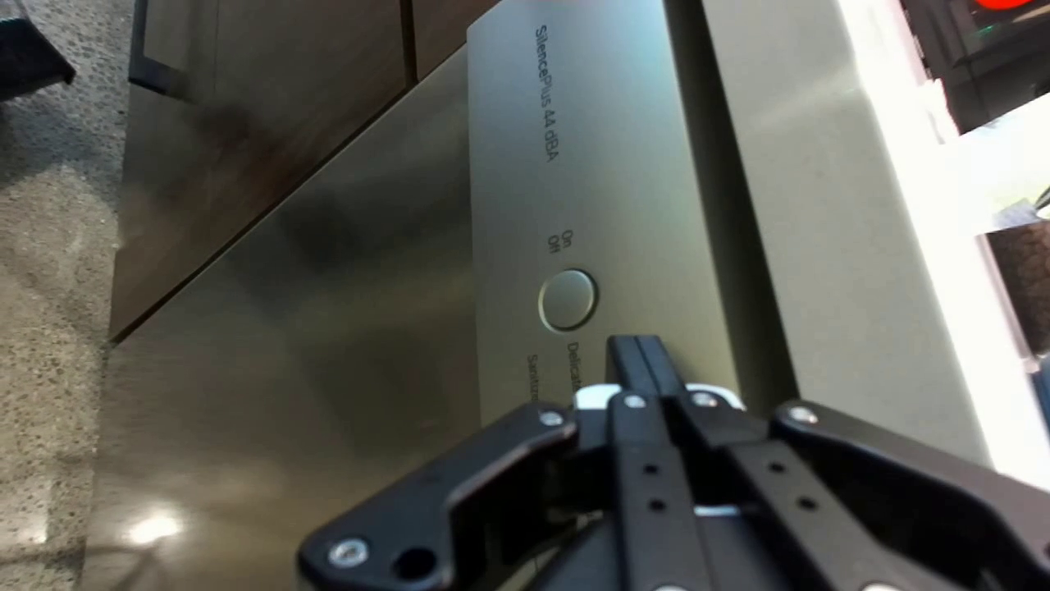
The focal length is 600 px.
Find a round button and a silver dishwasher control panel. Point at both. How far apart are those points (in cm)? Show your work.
Round button: at (568, 300), depth ≈ 19.8 cm
Silver dishwasher control panel: at (606, 180), depth ≈ 20.1 cm
Difference in the image plane ≈ 4.2 cm
Depth difference = 20.1 - 19.8 = 0.3 cm
Straight-line distance = √(difference in the image plane² + depth difference²) = √(4.2² + 0.3²) = 4.2 cm
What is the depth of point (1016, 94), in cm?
47.6
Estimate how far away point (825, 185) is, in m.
0.168
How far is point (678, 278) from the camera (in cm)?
18.0
